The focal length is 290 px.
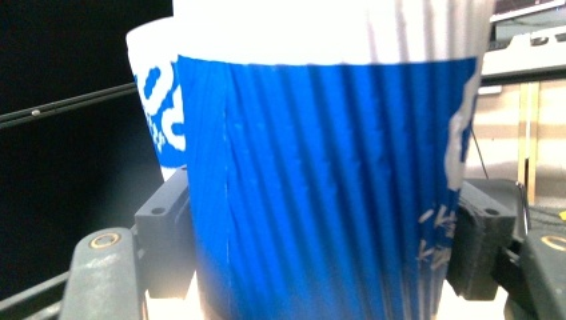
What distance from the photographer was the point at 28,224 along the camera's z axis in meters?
1.010

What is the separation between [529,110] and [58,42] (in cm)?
189.6

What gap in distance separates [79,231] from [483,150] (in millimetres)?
1833

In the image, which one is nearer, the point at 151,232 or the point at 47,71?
the point at 151,232

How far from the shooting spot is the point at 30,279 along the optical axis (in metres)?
1.017

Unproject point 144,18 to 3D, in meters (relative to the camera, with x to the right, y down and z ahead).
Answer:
(-0.597, -0.616, 1.252)

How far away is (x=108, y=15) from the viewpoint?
3.778ft

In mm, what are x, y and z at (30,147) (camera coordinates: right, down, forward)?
(-877, -43, 1001)

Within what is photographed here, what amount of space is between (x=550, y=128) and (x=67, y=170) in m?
1.963

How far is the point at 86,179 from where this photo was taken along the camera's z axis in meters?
1.126

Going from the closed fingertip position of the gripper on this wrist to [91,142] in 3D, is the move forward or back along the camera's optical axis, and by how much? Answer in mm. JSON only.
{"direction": "forward", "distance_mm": 1020}

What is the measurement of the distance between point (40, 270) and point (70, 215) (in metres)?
0.204

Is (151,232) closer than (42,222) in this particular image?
Yes

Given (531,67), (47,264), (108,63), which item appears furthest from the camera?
(108,63)

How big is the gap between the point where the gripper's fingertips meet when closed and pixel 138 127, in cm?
131.7

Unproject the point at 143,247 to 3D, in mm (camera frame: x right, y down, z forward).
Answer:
(-33, 21, 68)

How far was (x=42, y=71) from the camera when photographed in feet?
3.319

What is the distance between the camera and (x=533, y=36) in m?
1.324

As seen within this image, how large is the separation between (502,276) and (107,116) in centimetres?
135.2

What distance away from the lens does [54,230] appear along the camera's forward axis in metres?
1.061

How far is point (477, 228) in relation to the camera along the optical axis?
69 millimetres

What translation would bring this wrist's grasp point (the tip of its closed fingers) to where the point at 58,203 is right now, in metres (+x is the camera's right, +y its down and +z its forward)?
(-0.840, 0.156, 0.954)

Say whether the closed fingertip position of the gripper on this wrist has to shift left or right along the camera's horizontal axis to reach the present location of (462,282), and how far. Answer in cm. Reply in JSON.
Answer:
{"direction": "right", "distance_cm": 3.7}

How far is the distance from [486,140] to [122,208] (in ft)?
5.585

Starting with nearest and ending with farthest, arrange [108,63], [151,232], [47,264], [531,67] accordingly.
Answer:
[151,232] → [531,67] → [47,264] → [108,63]

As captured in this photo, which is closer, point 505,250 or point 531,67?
point 505,250

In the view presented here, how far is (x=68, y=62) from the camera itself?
106.5 cm
